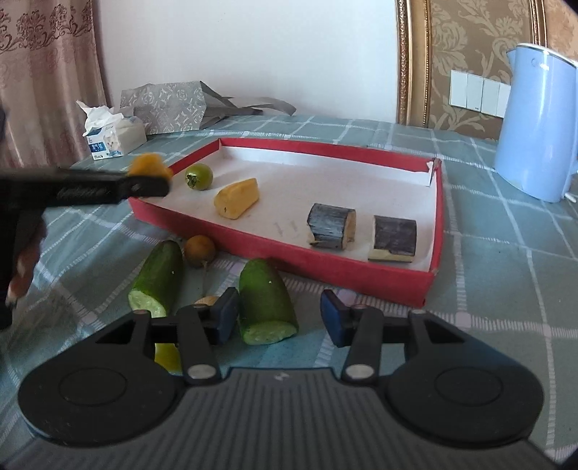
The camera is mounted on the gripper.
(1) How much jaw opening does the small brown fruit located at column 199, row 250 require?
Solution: 2.8 cm wide.
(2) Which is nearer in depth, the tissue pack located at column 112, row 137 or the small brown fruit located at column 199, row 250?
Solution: Going with the small brown fruit.
